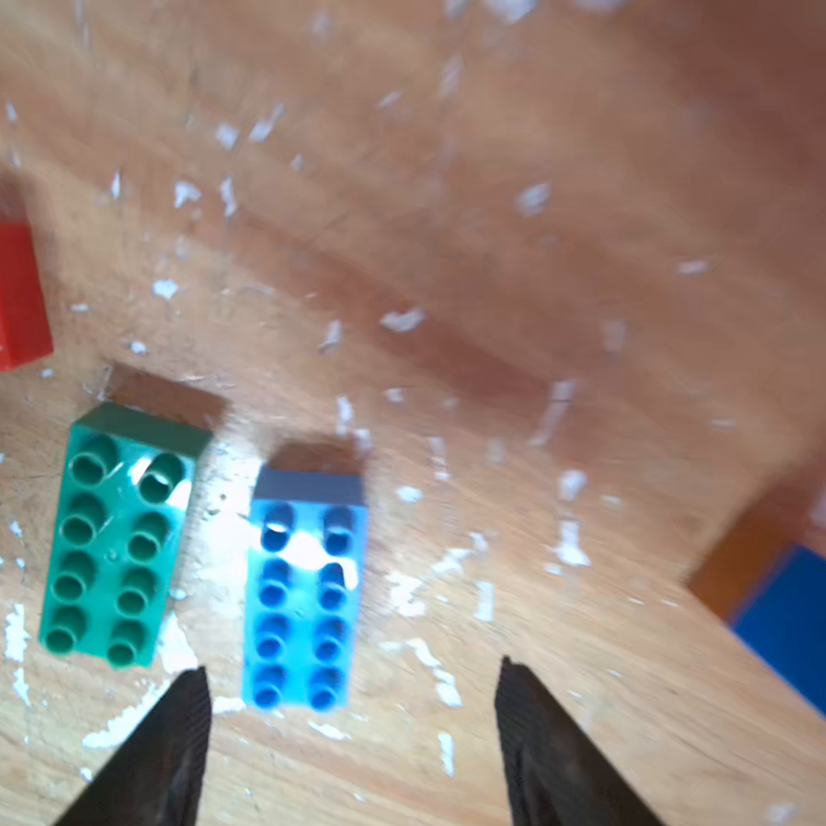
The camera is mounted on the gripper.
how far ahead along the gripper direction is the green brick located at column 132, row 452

1.6 in

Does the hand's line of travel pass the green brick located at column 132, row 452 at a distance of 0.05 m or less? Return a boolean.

false

